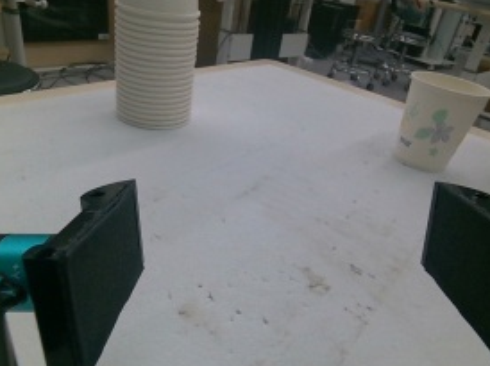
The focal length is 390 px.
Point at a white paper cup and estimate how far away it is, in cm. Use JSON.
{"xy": [447, 99], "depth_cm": 33.6}
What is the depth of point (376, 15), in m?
3.900
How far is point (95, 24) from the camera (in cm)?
251.6
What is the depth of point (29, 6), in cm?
220.1
